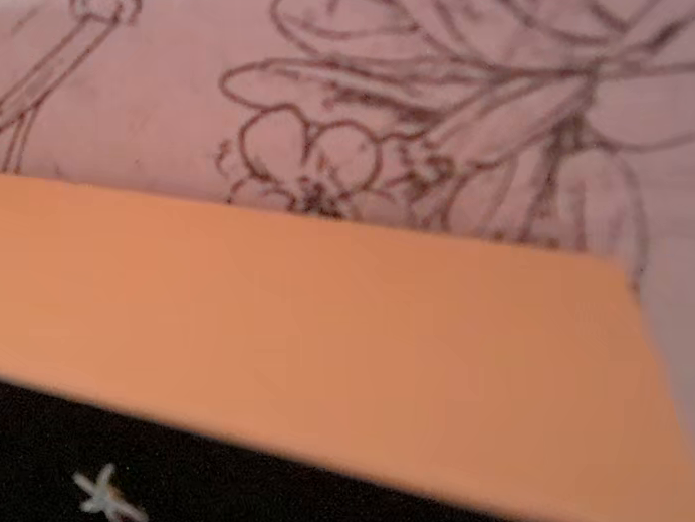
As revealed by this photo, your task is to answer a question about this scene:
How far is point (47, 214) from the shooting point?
0.236ft

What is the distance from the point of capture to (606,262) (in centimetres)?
7.8

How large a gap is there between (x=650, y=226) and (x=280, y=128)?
35 millimetres

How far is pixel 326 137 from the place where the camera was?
0.07 m

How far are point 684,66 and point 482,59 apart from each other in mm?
15

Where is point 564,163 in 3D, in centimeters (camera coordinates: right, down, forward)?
(1.9, -0.9, 7.4)

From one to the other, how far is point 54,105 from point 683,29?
2.37 inches

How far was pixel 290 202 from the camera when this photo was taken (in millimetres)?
78

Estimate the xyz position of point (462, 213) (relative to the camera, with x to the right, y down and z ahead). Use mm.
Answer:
(10, -5, 77)

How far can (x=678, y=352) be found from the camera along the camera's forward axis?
0.08 metres

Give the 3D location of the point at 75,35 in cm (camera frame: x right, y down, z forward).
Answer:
(-3.0, -2.3, 6.9)

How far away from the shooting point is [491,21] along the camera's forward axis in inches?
2.64

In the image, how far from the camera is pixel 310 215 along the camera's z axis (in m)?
0.08

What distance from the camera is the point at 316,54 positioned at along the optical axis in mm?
69

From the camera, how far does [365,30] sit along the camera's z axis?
2.68 inches
